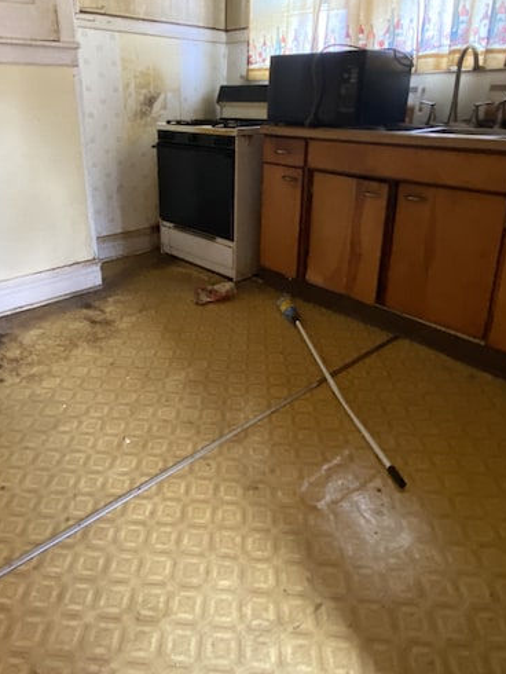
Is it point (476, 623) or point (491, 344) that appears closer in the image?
point (476, 623)

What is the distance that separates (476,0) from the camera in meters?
2.02

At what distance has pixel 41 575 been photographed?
3.73 feet

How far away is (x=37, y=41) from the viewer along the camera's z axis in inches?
76.3

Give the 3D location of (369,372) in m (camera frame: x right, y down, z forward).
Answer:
(0.41, 0.11, 1.91)

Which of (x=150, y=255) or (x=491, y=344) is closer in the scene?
(x=491, y=344)

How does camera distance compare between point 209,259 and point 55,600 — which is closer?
point 55,600

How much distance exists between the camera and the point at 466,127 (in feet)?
7.12

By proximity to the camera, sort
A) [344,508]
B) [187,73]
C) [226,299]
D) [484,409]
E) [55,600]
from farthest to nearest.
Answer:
1. [187,73]
2. [226,299]
3. [484,409]
4. [344,508]
5. [55,600]

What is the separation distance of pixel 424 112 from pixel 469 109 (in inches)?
7.7

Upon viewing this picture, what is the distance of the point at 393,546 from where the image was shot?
1263 millimetres

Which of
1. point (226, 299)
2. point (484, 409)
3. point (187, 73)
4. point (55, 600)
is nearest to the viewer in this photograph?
point (55, 600)

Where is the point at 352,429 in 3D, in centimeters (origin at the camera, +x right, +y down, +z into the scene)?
(29, 26, 161)

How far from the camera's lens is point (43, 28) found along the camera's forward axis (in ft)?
6.35

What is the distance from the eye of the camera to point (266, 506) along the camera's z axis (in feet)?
4.40

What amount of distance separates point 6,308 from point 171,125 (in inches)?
52.0

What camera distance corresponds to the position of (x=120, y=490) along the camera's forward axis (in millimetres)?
1353

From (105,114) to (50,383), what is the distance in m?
1.69

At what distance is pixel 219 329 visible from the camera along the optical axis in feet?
7.10

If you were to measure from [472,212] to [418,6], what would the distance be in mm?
1201

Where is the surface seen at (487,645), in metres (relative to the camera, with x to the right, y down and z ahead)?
(0.43, 0.55, 1.08)

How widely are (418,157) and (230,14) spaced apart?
6.57ft

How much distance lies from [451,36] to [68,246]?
2.08 metres
